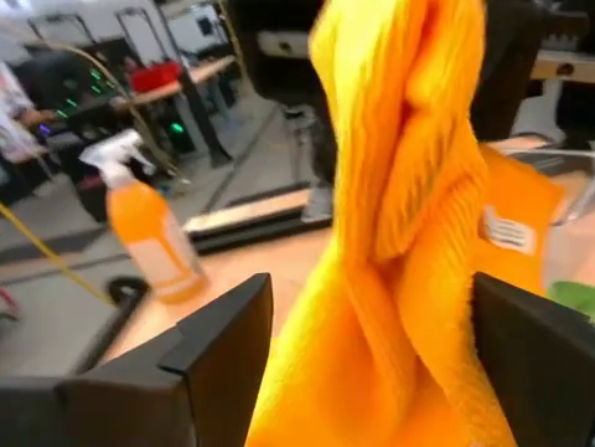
From the camera, how far is the spot at column 50, row 119? Answer in feet. Round it. Answer in a sentence. -> Its depth is about 14 feet.
Based on this photo, what's the distance between the spot at column 293, row 168 and the spot at column 50, row 119? Answer in feet. Round it. Answer in a sentence. -> My estimate is 8 feet.
Does the spot at column 273, row 174 fall at a range of less than 7.4 feet from the camera? True or false? -> False
